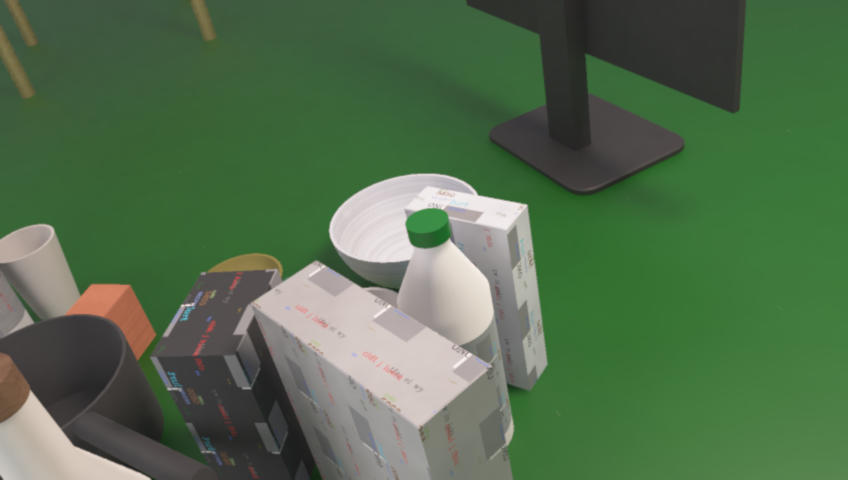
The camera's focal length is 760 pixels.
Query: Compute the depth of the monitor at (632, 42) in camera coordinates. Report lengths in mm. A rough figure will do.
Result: ~815 mm
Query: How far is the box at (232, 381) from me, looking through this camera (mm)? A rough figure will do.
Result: ~536 mm
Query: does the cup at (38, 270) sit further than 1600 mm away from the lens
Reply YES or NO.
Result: NO
